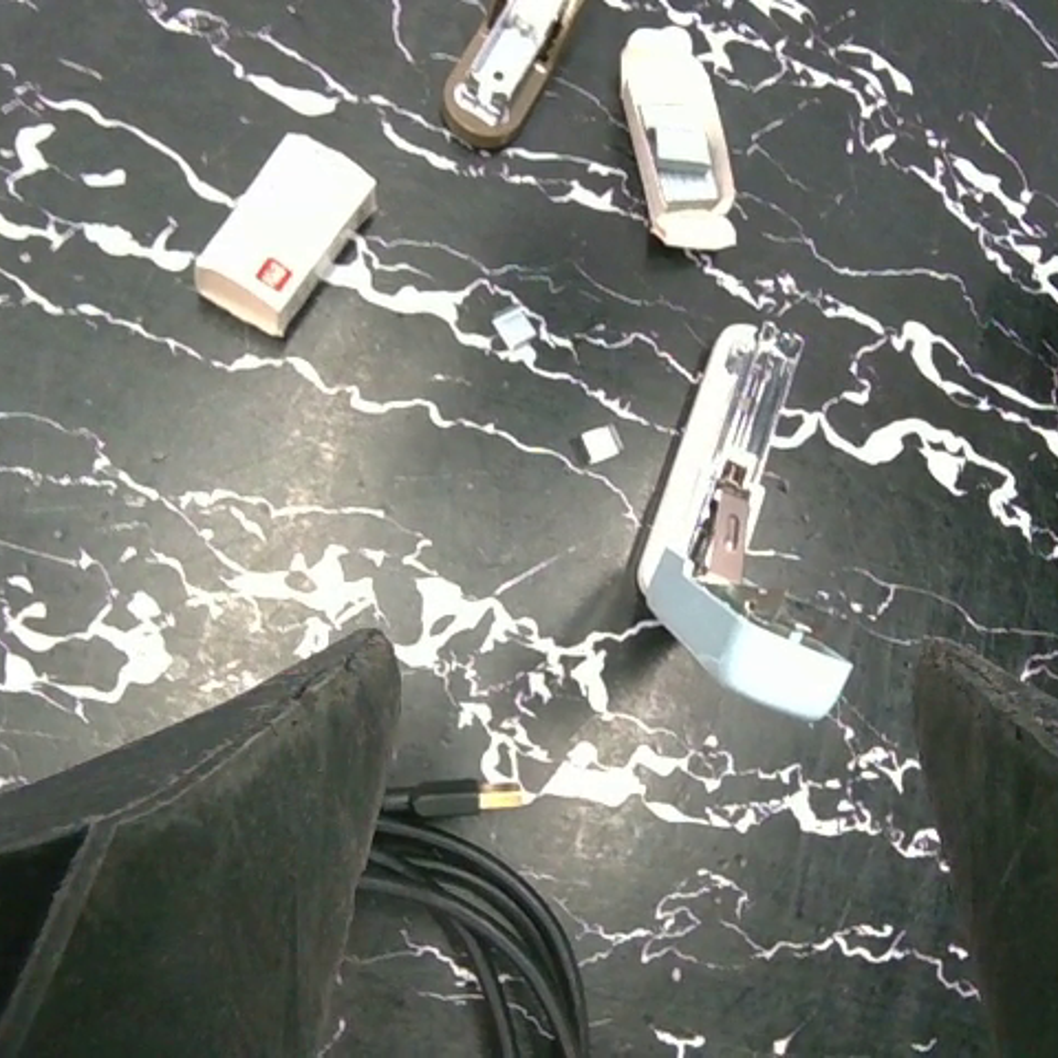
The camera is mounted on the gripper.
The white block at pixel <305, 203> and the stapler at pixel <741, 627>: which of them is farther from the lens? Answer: the white block
